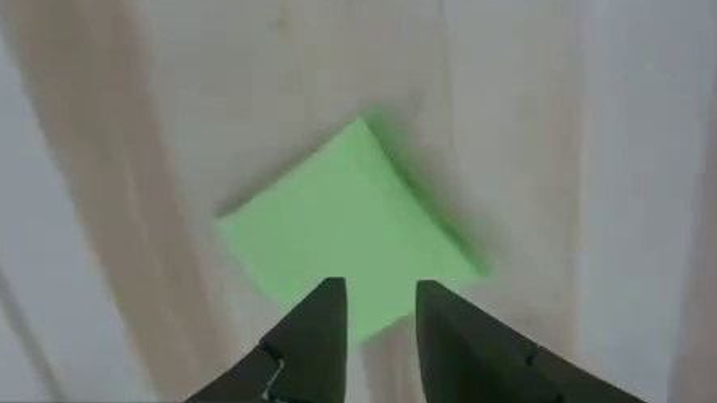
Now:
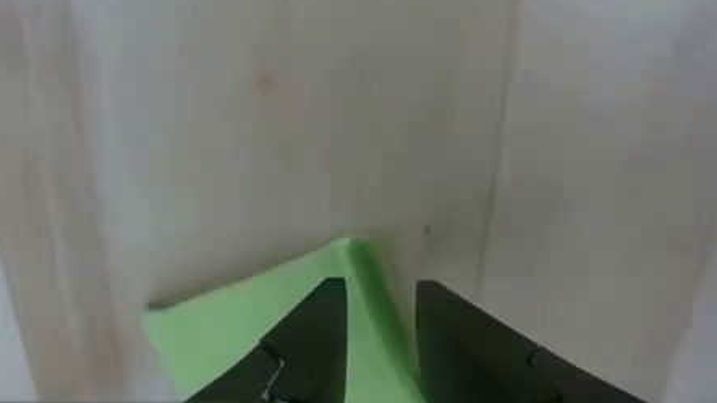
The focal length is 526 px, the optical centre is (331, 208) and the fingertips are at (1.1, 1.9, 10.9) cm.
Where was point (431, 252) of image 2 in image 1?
[419, 114]
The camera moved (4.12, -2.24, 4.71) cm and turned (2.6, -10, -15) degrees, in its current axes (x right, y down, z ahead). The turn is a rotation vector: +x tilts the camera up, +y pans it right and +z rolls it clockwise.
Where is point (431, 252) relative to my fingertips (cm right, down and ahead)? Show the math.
Match in image 1: (419, 114)
Lens distortion: small
Without the rotation = (419, 114) rotated by (-2.6, 10, 15) degrees = (535, 174)
Disparity in x = 535 - 431 = 104 px
Pixels from centre = 535 - 331 = 204 px
Depth = (focal length * move right - pixels from centre * move ahead) / disparity = (526 * 4.12 - 204 * 4.71) / 104 = (2167.12 - 960.84) / 104 = 1206.28 / 104 = 11.6 cm
Right of the camera = (x - centre x) * depth / focal length = (431 - 331) * 11.6 / 526 = 2.2 cm
Down from the camera = (y - centre y) * depth / focal length = (252 - 208) * 11.6 / 526 = 1.0 cm
Offset = (right, down, depth) - fingertips = (2.2, 1.0, 11.6) - (1.1, 1.9, 10.9) = (1.1, -0.9, 0.7) cm
If I closed now, would that point be between the fingertips? maybe
